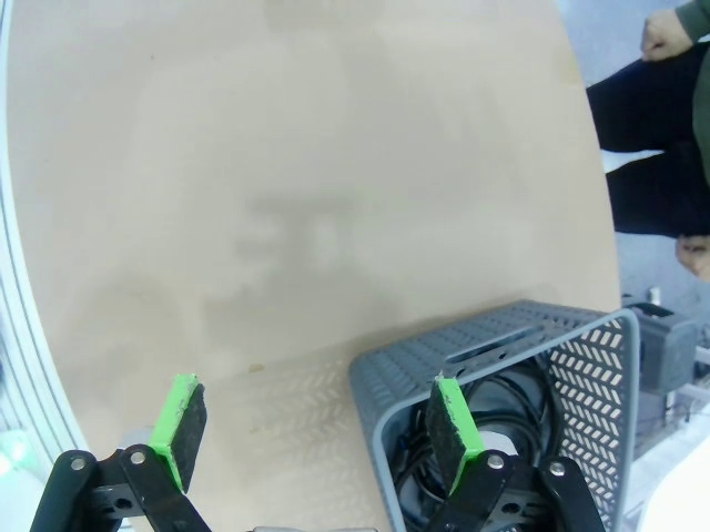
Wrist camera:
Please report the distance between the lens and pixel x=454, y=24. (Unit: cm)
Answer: About 33.3 cm.
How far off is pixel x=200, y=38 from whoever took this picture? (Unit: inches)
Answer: About 11.3 in.
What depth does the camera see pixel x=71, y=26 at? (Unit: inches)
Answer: About 10.1 in.
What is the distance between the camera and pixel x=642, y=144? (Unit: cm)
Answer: About 62.1 cm.
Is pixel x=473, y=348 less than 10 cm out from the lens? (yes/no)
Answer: No.
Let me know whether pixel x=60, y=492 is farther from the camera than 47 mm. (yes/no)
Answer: Yes.
